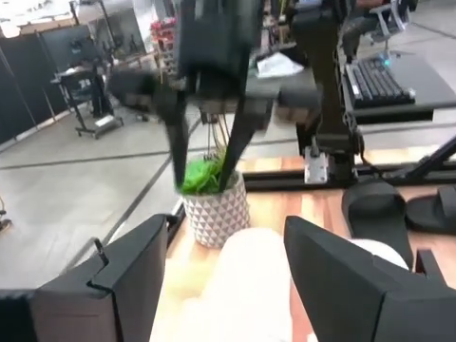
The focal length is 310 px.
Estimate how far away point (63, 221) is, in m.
2.655
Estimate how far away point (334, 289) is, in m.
0.075
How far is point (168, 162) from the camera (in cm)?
320.0
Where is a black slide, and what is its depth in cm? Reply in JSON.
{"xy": [371, 199], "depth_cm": 58.3}
